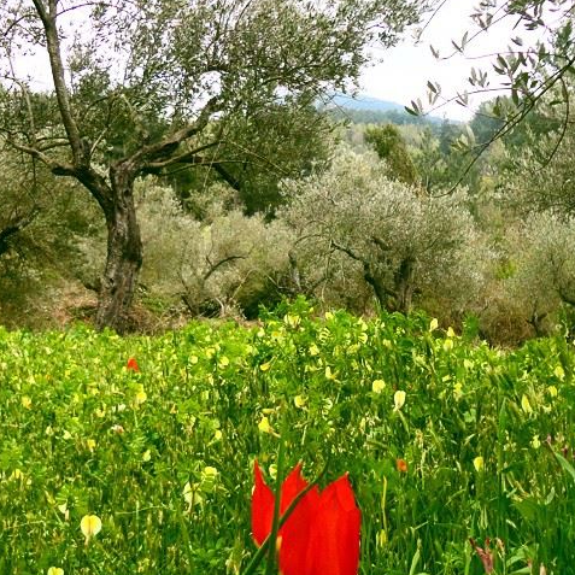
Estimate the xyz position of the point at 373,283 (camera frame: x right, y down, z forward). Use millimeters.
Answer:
(3005, -127, 25826)

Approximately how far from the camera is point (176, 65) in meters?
15.9

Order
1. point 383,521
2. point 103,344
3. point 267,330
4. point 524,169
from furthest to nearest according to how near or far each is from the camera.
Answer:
point 524,169 → point 103,344 → point 267,330 → point 383,521

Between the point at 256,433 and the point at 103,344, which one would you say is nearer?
the point at 256,433

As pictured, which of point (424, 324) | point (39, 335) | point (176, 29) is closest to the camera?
point (424, 324)

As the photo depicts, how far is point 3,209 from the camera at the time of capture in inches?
884

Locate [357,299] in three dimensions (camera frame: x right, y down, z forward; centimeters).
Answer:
(274, 47, 2889)

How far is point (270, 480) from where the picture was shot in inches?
102

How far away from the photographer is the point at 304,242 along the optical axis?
2863cm

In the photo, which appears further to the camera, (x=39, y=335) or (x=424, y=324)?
(x=39, y=335)

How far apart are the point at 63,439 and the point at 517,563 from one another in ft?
7.74

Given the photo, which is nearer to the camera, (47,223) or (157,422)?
(157,422)

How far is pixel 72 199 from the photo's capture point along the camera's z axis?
24111mm

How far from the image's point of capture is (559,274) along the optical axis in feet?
89.6

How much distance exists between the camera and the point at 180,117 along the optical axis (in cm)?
1670

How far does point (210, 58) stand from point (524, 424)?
47.5 feet

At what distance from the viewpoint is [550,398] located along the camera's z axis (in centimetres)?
309

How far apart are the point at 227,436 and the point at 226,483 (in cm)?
53

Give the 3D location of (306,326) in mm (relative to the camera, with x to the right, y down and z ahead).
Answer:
(108, 214, 4099)

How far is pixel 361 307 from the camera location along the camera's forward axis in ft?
94.7

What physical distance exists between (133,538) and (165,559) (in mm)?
191

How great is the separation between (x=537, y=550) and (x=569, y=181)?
20183 mm

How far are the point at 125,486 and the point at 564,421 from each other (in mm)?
1723
